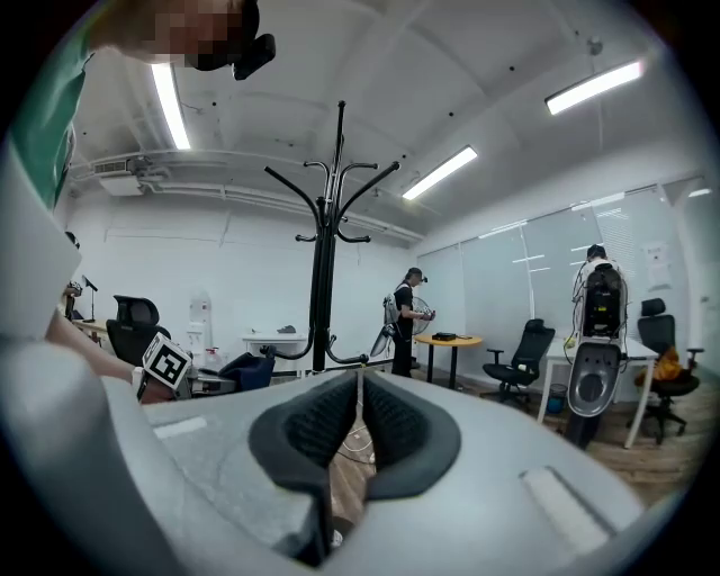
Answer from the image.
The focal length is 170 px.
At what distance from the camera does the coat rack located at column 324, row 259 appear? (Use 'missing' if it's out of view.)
Roughly 0.42 meters.
